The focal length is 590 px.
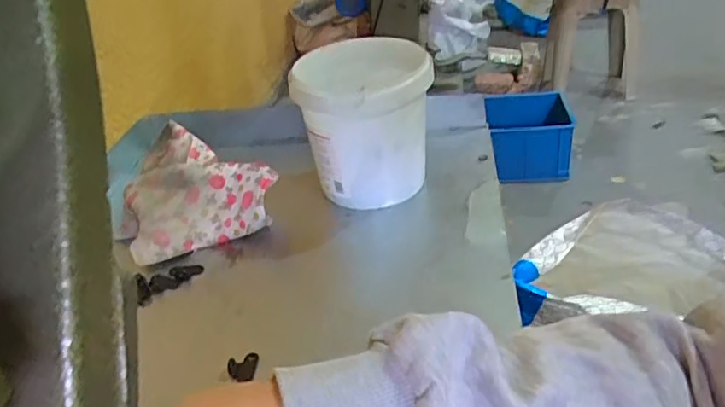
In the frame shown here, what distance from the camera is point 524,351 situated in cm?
29.0

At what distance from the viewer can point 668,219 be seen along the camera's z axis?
2.887 feet

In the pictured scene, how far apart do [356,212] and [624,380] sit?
302 millimetres

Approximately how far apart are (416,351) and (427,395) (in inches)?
0.80

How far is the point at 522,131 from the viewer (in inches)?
76.30

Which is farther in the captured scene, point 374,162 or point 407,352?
point 374,162

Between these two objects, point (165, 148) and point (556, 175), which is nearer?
point (165, 148)

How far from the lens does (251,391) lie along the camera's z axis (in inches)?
10.69

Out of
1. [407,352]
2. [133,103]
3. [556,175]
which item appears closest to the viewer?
[407,352]

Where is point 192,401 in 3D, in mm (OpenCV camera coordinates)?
(-79, 92, 275)

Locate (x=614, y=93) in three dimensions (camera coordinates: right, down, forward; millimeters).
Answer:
(1107, -484, 2591)

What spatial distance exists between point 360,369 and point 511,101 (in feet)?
6.42

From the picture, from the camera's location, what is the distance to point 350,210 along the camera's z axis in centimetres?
54.3

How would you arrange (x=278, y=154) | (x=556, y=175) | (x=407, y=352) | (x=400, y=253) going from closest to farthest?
(x=407, y=352) → (x=400, y=253) → (x=278, y=154) → (x=556, y=175)

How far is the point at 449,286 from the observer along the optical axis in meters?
0.46

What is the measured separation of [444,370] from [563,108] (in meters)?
2.17

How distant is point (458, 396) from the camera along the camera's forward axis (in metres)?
0.27

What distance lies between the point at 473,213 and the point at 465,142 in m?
0.14

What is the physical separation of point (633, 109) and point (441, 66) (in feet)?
2.86

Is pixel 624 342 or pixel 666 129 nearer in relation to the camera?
pixel 624 342

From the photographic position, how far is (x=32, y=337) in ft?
0.38

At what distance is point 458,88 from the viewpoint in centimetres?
290.2

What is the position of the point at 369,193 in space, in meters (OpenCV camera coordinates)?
(0.006, -0.009, 0.534)
